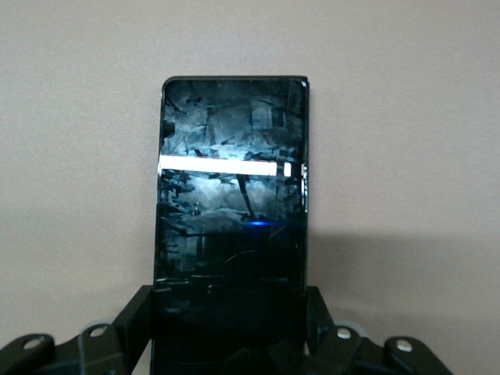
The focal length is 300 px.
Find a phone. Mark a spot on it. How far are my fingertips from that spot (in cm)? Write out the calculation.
Where the fingertips would meet: at (232, 298), depth ≈ 16.4 cm
Phone: at (230, 285), depth ≈ 13.8 cm
Ahead = object depth − fingertip depth = 13.8 − 16.4 = -2.6 cm
Right of the fingertips ≈ 0.1 cm
Down from the fingertips ≈ -1.5 cm
Straight-line distance = √(ahead² + right² + down²) = √((-2.6)² + 0.1² + (-1.5)²) = 3.0 cm
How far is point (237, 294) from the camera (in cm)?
13.8
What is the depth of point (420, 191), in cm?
15.4
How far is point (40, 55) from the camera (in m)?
0.165
